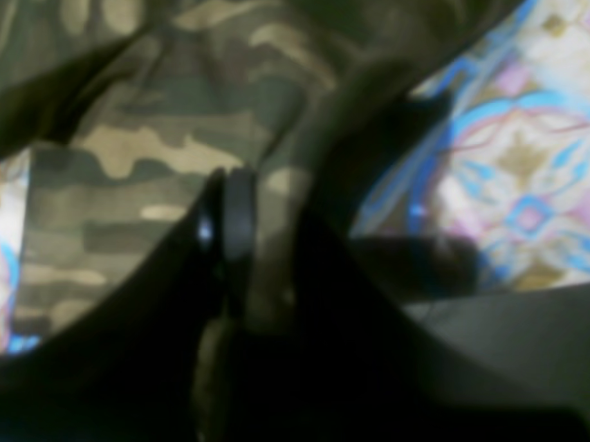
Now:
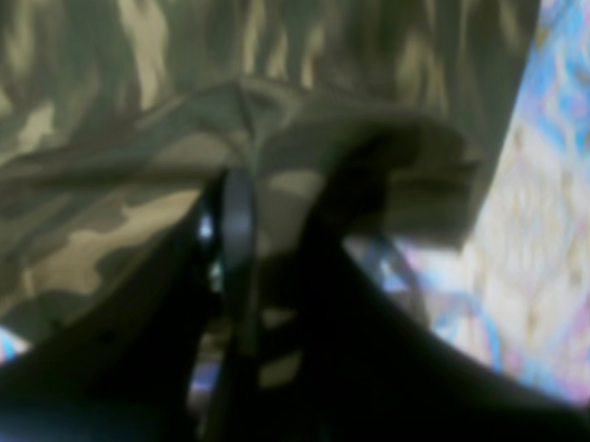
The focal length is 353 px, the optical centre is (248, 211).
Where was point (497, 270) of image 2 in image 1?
out of view
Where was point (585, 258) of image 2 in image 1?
out of view
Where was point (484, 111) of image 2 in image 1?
out of view
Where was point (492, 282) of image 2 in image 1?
out of view
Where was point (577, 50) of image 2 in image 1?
out of view
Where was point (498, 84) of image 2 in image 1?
out of view
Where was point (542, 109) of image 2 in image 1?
out of view
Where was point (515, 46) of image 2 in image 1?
out of view
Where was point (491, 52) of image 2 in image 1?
out of view
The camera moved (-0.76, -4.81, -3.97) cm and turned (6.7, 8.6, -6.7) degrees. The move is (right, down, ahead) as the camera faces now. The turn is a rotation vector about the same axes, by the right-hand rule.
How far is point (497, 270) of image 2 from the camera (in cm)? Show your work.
Match in image 1: out of view, so can't triangulate
Estimated depth ~ 18.9 cm
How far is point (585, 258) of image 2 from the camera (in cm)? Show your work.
Match in image 1: out of view, so can't triangulate
Estimated depth ~ 18.9 cm
